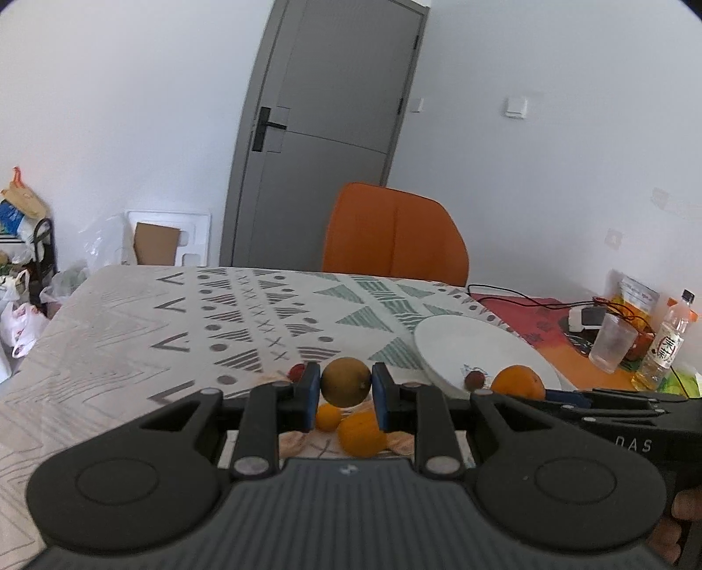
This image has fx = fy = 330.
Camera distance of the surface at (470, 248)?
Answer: 121.6 centimeters
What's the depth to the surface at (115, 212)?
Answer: 126.9 centimeters
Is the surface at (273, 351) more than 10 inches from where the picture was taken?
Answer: Yes
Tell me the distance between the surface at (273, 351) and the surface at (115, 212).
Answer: 149.9 centimeters
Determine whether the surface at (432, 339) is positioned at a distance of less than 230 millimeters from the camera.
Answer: No
